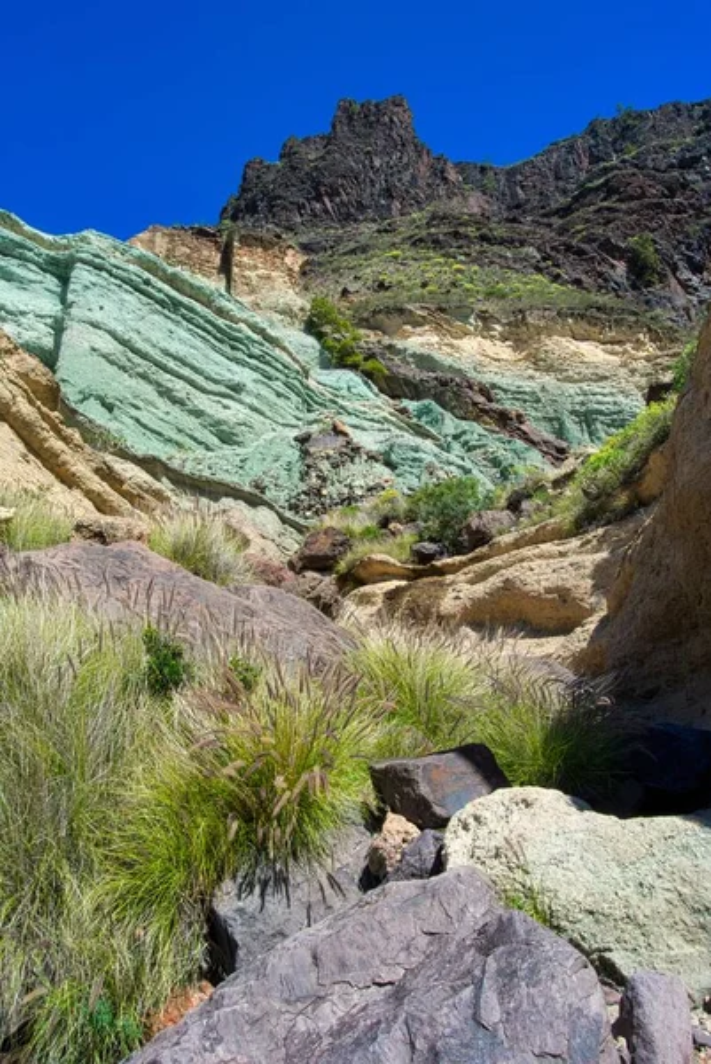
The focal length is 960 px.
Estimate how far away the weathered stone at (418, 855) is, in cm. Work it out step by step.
Opposite edges: (391, 870), (442, 870)
Actual size: about 19.0 cm
Size in the image = 442 - 391 = 51 px
Depth = focal length * actual size / size in the image = 960 * 19.0 / 51 = 357.6 cm
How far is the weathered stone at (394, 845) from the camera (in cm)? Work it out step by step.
Opposite edges: (406, 819), (368, 871)
Actual size: about 25.4 cm
Size in the image = sqrt((406 - 368)^2 + (871 - 819)^2) = 64 px
Depth = focal length * actual size / size in the image = 960 * 25.4 / 64 = 381.0 cm
